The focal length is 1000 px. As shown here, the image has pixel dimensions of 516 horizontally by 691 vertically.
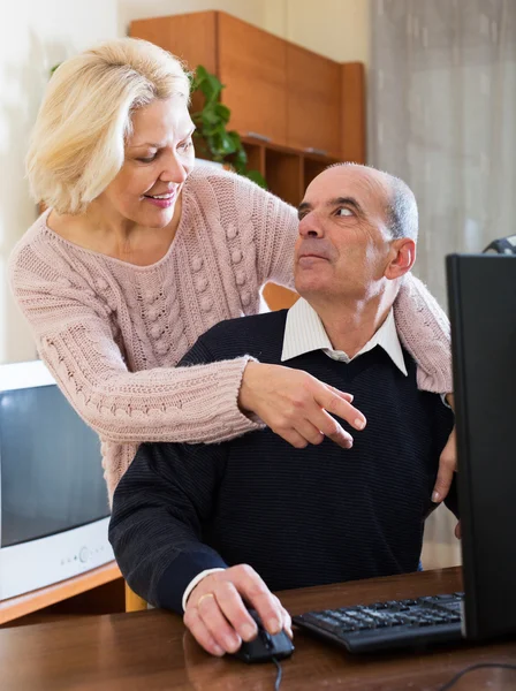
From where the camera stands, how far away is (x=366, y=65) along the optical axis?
17.3 feet

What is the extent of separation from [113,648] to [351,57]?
185 inches

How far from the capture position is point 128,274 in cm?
184

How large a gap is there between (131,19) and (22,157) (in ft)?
3.54

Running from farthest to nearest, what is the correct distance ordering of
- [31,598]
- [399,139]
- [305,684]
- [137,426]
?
[399,139], [31,598], [137,426], [305,684]

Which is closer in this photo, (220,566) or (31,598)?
(220,566)

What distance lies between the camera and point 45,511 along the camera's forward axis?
2.76 metres

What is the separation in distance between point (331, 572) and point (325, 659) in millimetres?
497

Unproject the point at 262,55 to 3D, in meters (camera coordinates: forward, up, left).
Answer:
(4.45, 1.29, -0.02)

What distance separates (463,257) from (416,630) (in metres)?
0.44

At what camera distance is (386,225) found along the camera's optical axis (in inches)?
68.2

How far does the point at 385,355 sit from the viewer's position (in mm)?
1695

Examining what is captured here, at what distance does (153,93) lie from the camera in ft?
5.66

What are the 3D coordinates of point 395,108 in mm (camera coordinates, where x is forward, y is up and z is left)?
(5078, 1205, -700)

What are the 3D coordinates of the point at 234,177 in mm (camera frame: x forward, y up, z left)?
(1946, 327, 46)

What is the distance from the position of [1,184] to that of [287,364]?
2074mm

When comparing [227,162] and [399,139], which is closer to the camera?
[227,162]

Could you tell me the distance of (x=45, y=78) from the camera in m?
3.59

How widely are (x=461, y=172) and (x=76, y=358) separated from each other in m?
3.70

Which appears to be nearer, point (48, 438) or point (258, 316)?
point (258, 316)

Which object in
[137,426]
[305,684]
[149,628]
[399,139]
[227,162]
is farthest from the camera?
[399,139]

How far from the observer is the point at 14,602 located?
262 cm

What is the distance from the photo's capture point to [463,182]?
4.97 metres
